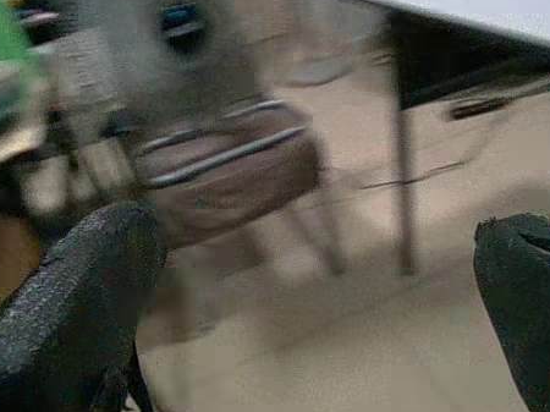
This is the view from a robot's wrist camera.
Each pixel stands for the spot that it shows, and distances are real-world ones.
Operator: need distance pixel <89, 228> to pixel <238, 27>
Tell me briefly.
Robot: Best guess: 35.2 inches.
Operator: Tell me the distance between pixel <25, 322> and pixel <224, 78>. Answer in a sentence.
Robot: The distance is about 37.8 inches.
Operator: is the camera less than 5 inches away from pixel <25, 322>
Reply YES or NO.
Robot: YES.
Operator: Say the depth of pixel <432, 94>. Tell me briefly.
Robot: Looks like 34.2 inches.
